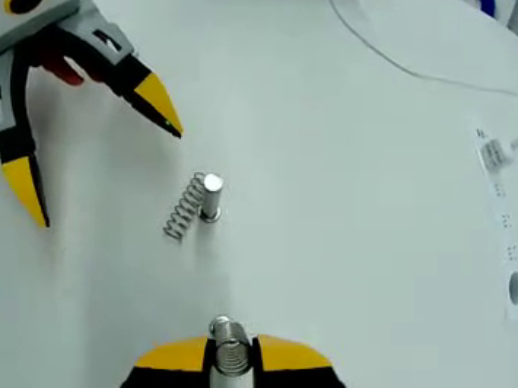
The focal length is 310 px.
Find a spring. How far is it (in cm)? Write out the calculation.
Pixel: (187, 207)
Opposite edges: (170, 237), (202, 183)
Apparent span = sqrt((202 - 170)^2 + (237 - 183)^2) = 63 px
Physical span ≈ 4.8 cm
Distance = focal length * physical span / apparent span = 310 * 4.8 / 63 = 23.6 cm
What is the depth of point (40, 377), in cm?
16.5
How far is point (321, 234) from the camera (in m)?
0.237
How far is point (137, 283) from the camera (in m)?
0.205
